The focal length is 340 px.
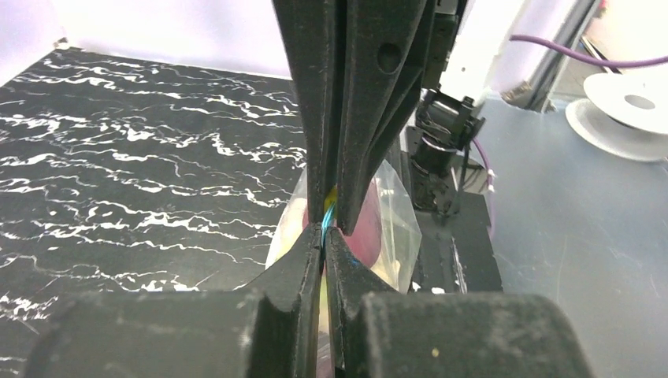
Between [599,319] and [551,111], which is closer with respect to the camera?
[599,319]

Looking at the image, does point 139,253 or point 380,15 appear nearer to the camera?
point 380,15

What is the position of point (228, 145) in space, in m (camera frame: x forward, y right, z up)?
(0.564, -0.164, 0.078)

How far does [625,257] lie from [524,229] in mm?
143

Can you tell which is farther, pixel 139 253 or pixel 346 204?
pixel 139 253

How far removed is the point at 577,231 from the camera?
0.509 meters

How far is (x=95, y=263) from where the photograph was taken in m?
0.401

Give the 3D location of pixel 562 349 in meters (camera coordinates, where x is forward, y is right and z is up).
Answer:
(0.030, 0.021, -0.014)

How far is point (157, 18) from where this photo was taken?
2.323 ft

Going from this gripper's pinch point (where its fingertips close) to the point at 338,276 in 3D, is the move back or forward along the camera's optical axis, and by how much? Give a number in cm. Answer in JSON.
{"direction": "back", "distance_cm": 6.1}

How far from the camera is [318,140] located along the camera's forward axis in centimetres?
13.1

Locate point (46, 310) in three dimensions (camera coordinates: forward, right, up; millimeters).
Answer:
(360, -301, -127)

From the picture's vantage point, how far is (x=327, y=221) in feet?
0.477

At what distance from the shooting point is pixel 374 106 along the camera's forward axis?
0.117m

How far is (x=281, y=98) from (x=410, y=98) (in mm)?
556

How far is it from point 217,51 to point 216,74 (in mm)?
82

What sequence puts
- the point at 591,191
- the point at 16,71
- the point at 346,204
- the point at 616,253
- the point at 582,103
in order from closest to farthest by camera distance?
the point at 346,204
the point at 616,253
the point at 591,191
the point at 16,71
the point at 582,103

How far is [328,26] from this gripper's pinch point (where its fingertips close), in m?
0.082

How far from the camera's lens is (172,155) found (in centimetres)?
53.6

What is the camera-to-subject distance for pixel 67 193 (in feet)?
1.529

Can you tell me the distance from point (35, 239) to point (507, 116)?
2.689 feet

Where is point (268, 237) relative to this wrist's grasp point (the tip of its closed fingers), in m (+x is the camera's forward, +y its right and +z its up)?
(0.301, -0.076, -0.042)

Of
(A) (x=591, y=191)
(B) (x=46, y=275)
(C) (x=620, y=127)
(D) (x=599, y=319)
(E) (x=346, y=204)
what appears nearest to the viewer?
(E) (x=346, y=204)

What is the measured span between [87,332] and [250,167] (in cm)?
51.5

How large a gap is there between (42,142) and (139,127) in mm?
140

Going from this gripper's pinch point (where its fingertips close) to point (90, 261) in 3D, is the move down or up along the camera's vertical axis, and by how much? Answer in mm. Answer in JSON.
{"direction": "down", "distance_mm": 65}

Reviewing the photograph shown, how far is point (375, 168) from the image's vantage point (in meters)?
0.145
